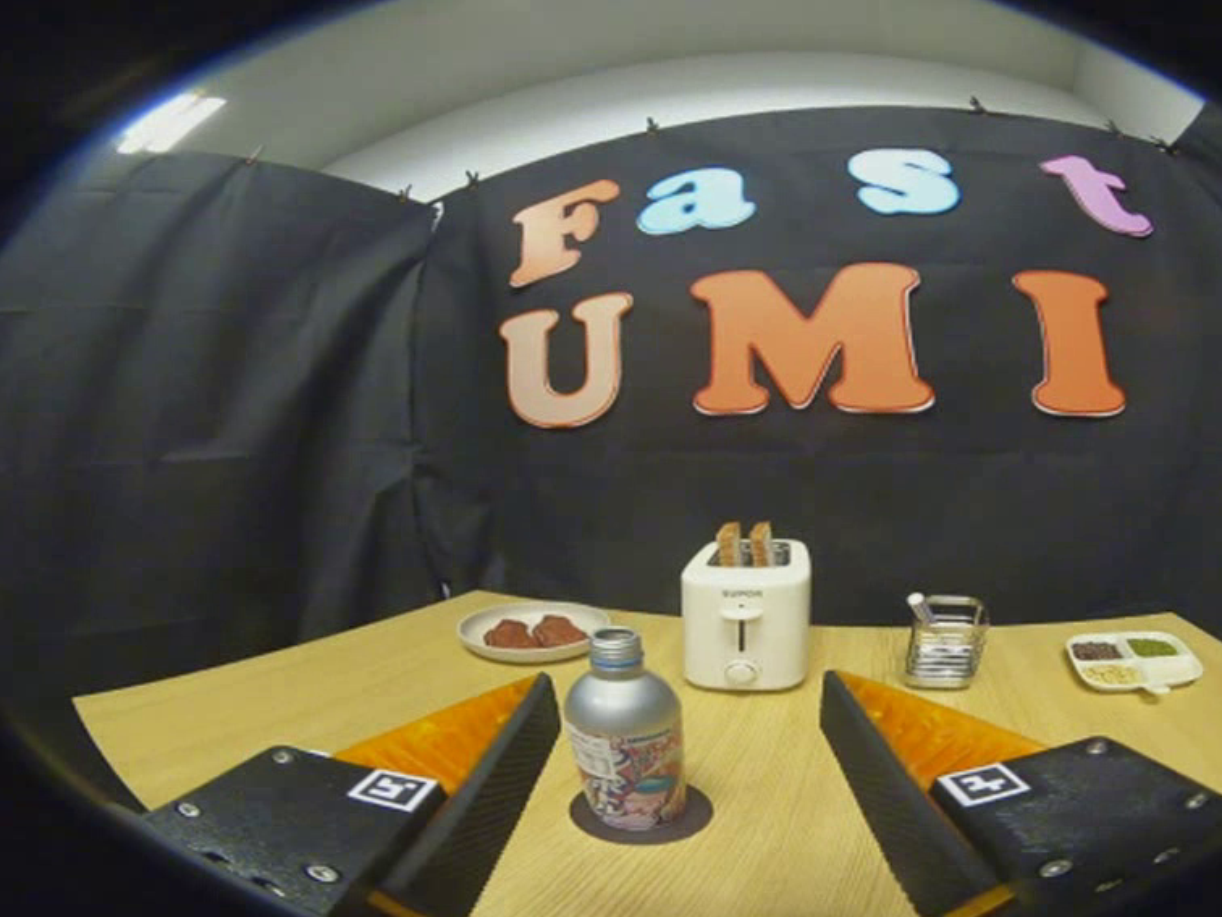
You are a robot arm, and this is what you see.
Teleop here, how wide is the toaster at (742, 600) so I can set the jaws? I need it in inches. 5.1 inches
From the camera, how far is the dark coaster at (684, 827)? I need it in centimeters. 30.3 centimeters
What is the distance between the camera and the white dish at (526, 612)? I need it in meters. 0.782 meters
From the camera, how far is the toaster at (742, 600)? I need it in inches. 19.8 inches
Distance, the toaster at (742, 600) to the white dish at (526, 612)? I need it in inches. 16.4 inches
